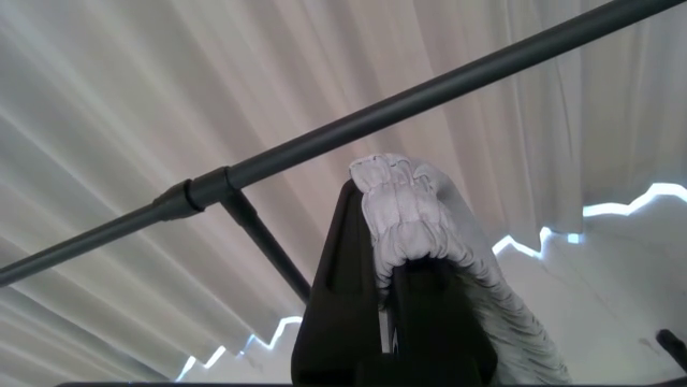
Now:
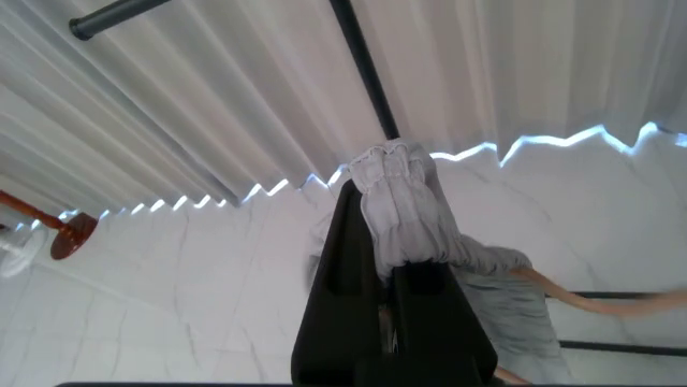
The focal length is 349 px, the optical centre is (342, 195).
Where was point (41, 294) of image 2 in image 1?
out of view
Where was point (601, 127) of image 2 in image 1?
[509, 237]
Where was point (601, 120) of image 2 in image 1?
[508, 232]
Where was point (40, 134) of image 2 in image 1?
out of view
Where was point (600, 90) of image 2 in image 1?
[497, 210]
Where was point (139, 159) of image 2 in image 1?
[38, 361]
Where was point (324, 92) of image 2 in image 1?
[253, 253]
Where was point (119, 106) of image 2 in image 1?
[15, 307]
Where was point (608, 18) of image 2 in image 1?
[482, 158]
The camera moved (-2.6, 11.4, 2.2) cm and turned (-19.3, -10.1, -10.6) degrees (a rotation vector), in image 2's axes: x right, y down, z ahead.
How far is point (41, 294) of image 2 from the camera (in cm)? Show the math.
Same point in image 1: out of view, so can't triangulate
Depth by eye ≈ 213.6 cm
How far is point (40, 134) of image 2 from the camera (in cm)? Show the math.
Same point in image 1: out of view, so can't triangulate
Depth by eye ≈ 171.7 cm
